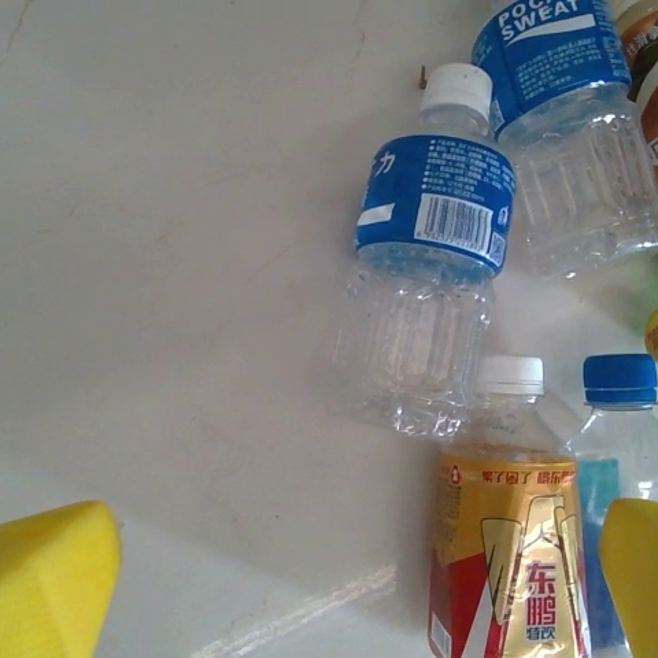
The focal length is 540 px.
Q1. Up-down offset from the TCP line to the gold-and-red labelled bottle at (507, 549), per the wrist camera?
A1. Estimate: 9.2 cm down.

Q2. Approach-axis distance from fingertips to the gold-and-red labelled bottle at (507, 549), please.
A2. 7.8 cm from the fingertips.

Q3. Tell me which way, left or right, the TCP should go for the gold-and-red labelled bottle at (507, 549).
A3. Right, no doubt.

